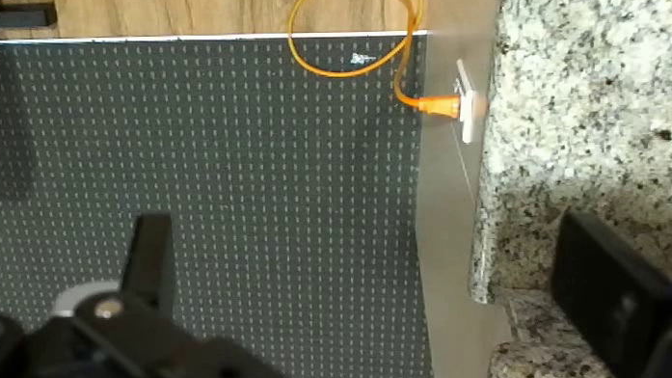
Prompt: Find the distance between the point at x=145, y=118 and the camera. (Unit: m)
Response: 1.550 meters

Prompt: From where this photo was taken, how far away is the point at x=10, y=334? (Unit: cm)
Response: 10.3 centimeters

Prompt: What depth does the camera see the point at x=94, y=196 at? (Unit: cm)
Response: 165.4 centimeters

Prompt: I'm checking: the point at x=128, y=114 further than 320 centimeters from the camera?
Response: No

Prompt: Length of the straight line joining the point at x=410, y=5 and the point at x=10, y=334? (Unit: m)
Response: 1.375 meters

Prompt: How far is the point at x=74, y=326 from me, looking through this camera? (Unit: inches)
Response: 4.3 inches

